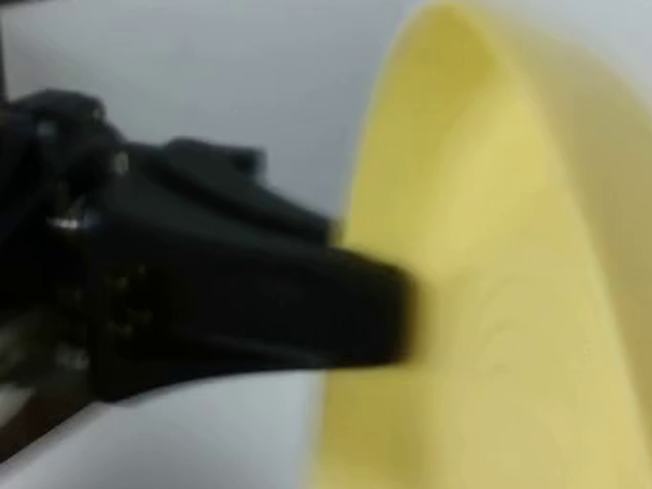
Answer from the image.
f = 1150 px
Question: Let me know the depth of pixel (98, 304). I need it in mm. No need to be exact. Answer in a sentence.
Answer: Pixel (98, 304) sits about 284 millimeters away.

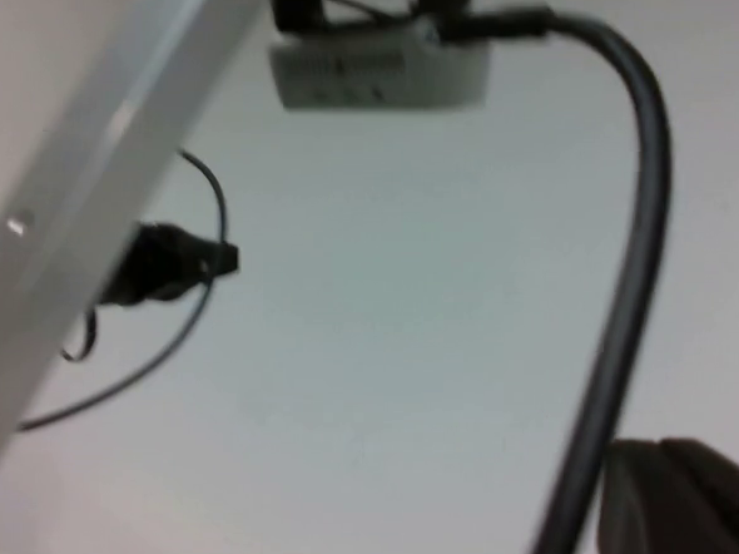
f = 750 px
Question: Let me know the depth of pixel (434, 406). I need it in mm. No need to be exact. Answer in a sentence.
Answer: Pixel (434, 406) sits about 778 millimeters away.

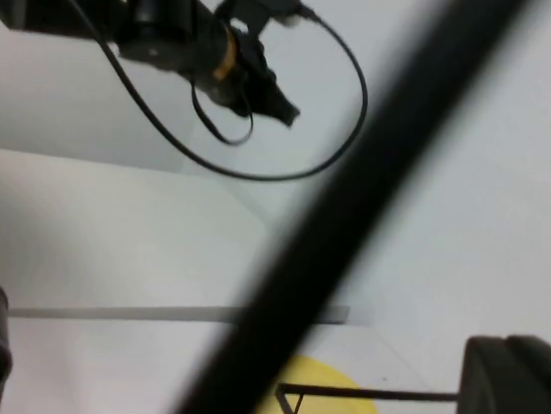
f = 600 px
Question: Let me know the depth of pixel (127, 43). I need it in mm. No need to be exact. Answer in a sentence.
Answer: Pixel (127, 43) sits about 429 millimeters away.

